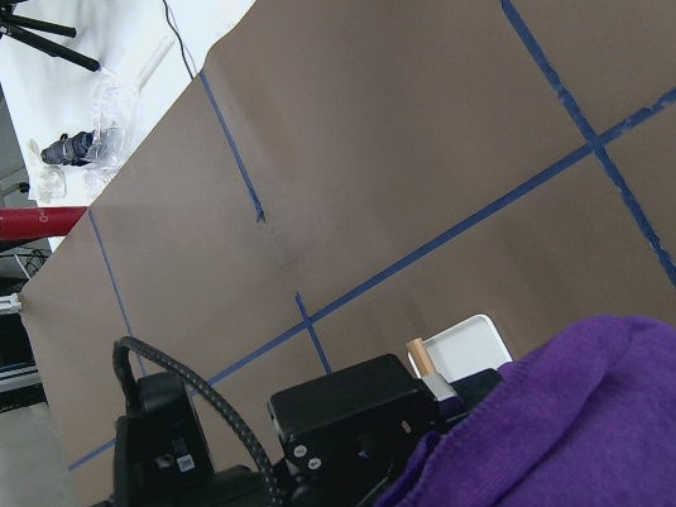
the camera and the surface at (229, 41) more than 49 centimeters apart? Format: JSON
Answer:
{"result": true}
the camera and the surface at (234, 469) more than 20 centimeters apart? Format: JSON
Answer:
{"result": true}
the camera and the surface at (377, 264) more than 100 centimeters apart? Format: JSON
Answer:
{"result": false}
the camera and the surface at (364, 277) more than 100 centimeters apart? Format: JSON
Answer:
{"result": false}
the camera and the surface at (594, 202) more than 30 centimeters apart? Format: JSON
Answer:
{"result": true}
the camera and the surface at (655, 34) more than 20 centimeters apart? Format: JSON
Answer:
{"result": true}
